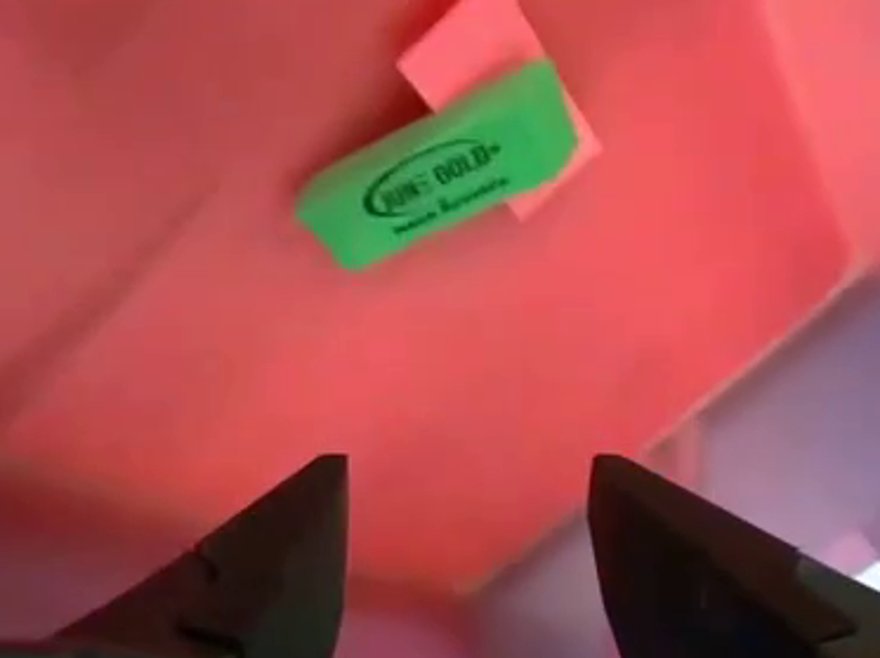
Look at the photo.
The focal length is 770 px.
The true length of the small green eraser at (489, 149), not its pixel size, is 48 millimeters.
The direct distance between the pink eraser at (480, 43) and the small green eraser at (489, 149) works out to 17 millimeters.
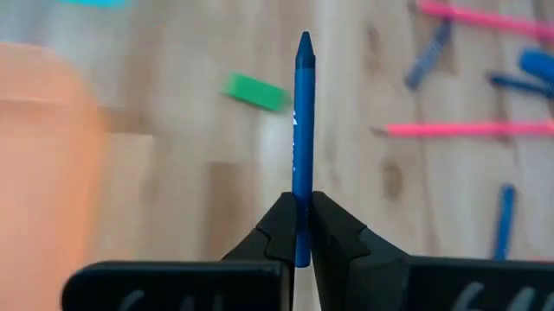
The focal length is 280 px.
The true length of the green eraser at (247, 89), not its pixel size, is 54 millimeters.
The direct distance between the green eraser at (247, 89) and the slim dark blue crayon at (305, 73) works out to 150 millimeters.
